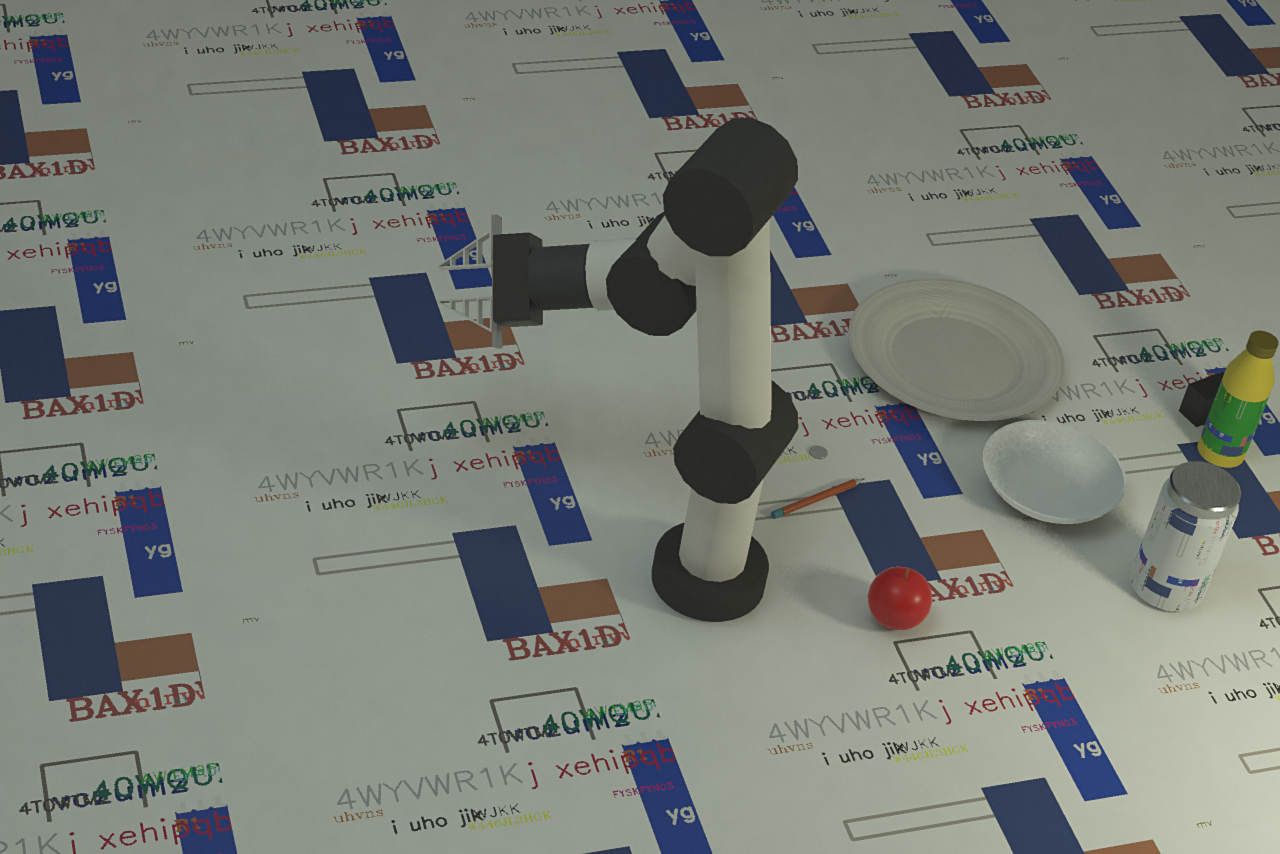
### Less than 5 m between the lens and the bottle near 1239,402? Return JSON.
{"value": true}

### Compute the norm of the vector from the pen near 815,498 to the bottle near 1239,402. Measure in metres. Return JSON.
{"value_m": 0.46}

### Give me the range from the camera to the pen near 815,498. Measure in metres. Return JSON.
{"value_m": 2.37}

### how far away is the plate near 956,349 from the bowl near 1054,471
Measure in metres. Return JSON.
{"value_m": 0.20}

